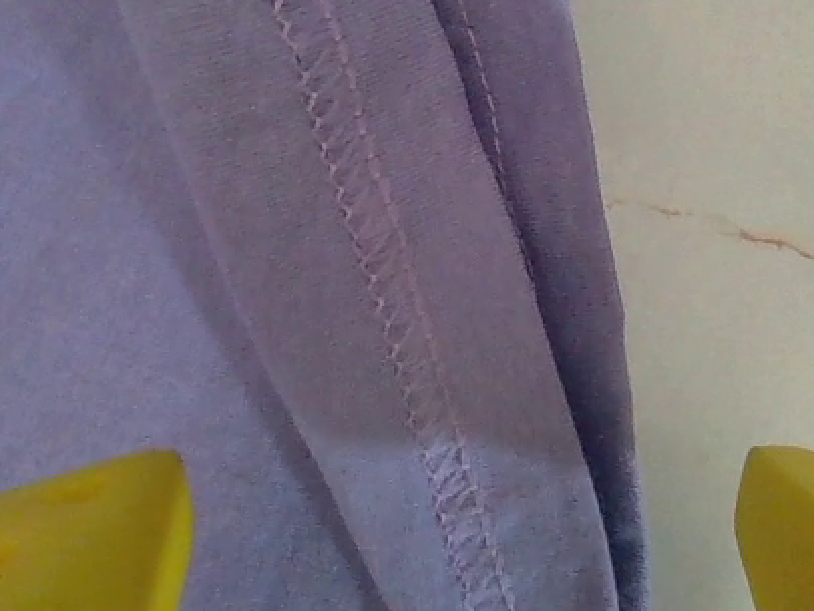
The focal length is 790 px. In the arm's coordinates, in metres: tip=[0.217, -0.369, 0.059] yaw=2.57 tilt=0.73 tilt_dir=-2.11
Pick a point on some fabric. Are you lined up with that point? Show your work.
Fabric: at (51, 137)
Going straight down, the gripper lands at: (469, 475)
Offset right in the picture ≈ -0.079 m
Offset up in the picture ≈ 0.061 m
Picture right, in the arm's axes = (cos(yaw), sin(yaw)) = (cos(2.57), sin(2.57)) = (-0.841, 0.541)
Picture up, in the arm's axes = (-sin(yaw), cos(yaw)) = (-0.541, -0.841)
Move = offset right × picture right + offset up × picture up = -0.079 × (-0.841, 0.541) + 0.061 × (-0.541, -0.841) = (0.033, -0.094) m
New position = tip + move = (0.217, -0.369) + (0.033, -0.094) = (0.250, -0.463) m
Distance to move = √(0.033² + (-0.094)²) = 0.100 m
Lined up (within 0.02 m)? 0.100 ≥ 0.02, so no
